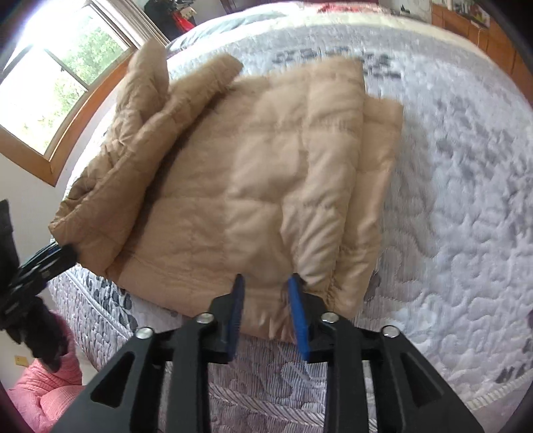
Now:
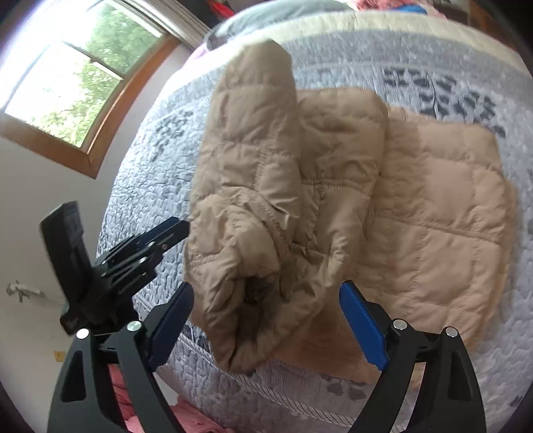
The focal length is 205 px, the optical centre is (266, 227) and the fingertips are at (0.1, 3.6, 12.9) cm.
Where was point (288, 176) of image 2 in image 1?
[132, 122]
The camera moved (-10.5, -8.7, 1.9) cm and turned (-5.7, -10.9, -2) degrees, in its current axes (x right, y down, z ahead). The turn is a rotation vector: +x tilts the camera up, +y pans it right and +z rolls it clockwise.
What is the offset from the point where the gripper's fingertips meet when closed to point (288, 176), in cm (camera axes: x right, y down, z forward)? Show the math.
Match in image 1: (132, 122)
Lens distortion: too large to triangulate
Estimated depth ~ 14.2 cm
Right of the camera ~ 1.6 cm
Down from the camera ~ -3.7 cm
Offset = (right, down, depth) - fingertips = (1.6, -3.7, 14.2) - (0.1, 3.6, 12.9) = (1.5, -7.3, 1.3) cm
Is that point where the fingertips would close? no
